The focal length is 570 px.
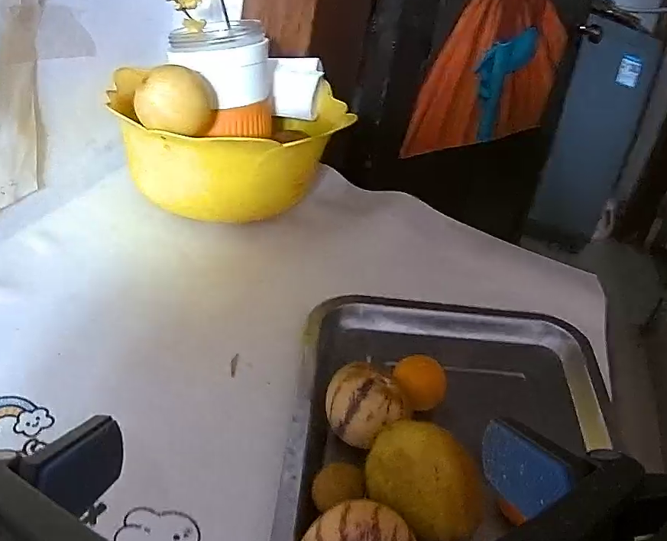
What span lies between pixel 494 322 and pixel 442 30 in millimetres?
576

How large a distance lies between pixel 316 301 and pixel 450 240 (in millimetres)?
173

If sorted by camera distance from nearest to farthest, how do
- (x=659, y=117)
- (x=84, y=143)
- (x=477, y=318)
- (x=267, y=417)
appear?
(x=267, y=417)
(x=477, y=318)
(x=84, y=143)
(x=659, y=117)

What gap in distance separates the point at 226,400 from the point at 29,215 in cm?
24.6

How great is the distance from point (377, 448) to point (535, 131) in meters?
1.21

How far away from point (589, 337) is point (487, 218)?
92.4 cm

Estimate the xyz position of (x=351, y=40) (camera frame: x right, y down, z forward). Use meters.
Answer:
(0.024, -0.282, 0.655)

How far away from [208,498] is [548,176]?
174.3 cm

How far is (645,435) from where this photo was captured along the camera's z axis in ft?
4.14

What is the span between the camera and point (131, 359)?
12.95 inches

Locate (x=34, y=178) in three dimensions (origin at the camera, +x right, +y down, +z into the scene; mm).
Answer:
(-245, -78, 417)

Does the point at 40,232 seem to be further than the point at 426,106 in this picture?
No

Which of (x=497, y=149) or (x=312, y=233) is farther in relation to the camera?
(x=497, y=149)

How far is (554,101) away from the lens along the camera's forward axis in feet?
4.22

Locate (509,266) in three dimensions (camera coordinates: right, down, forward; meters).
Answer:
(0.164, -0.004, 0.508)

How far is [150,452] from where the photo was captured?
0.28 metres

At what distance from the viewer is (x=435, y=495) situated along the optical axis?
0.23 m

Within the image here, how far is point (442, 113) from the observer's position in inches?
36.31

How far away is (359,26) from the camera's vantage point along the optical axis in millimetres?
666

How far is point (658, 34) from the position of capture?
1843mm

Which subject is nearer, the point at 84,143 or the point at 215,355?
the point at 215,355

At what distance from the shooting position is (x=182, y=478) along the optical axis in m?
0.27

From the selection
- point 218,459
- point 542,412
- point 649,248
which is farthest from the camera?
point 649,248
